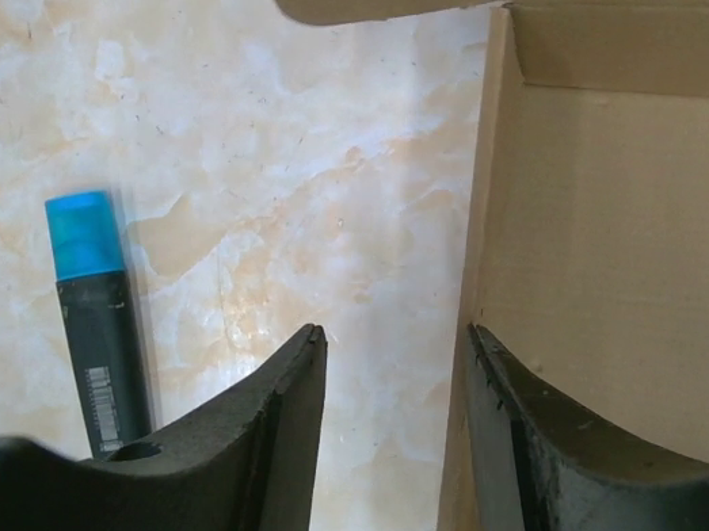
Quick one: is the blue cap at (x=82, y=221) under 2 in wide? yes
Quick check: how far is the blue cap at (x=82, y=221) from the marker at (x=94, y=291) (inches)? about 1.1 in
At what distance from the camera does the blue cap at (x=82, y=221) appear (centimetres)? about 22.3 cm
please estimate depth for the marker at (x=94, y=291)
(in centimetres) about 22.1 cm
